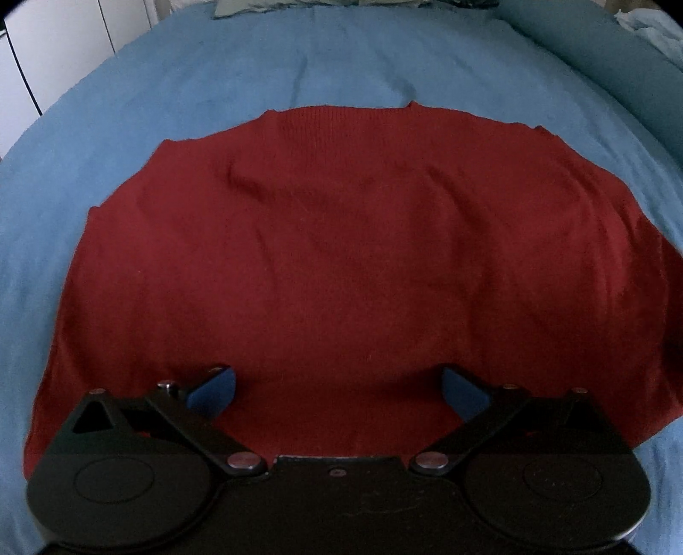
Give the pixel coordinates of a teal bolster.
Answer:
(618, 64)

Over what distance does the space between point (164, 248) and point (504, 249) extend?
0.199 metres

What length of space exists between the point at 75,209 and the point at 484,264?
33.2 cm

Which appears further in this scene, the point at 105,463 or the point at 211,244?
the point at 211,244

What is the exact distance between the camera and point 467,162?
0.209 meters

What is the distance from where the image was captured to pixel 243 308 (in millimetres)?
149

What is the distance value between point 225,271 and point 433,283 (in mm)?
108

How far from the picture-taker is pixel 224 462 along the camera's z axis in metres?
0.061

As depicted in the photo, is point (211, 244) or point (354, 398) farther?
point (211, 244)

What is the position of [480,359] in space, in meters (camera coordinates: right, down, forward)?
(0.066, 0.029, 0.139)

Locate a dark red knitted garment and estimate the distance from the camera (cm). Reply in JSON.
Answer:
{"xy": [341, 255], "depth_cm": 16.6}

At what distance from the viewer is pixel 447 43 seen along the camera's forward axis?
0.413 meters

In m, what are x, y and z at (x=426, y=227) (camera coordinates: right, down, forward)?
(0.049, -0.041, 0.175)

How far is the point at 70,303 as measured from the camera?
0.151 meters

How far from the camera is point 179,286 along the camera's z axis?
0.512ft

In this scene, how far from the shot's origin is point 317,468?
6.1 cm

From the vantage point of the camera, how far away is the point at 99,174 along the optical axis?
0.232m

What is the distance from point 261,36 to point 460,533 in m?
0.686

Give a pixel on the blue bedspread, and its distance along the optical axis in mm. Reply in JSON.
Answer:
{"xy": [255, 64], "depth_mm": 350}
